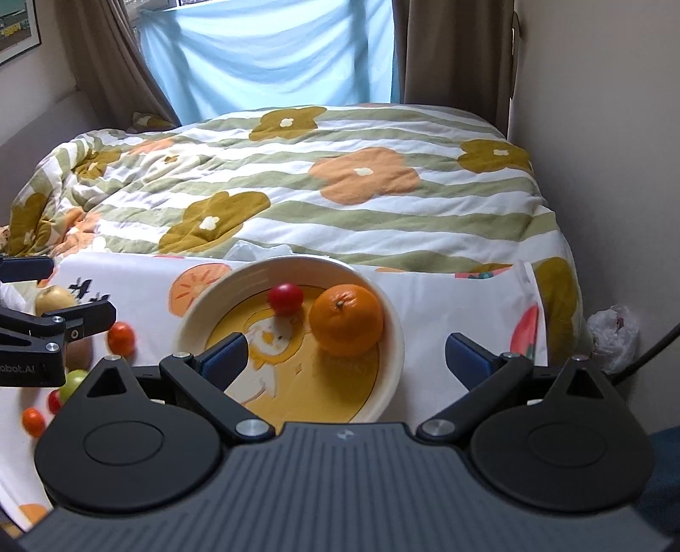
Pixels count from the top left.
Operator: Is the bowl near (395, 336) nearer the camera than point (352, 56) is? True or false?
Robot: true
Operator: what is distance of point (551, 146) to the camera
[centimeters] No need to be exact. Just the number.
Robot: 84
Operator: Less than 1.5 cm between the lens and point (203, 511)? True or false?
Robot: false
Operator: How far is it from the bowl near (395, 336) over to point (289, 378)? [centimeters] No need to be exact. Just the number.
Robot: 10
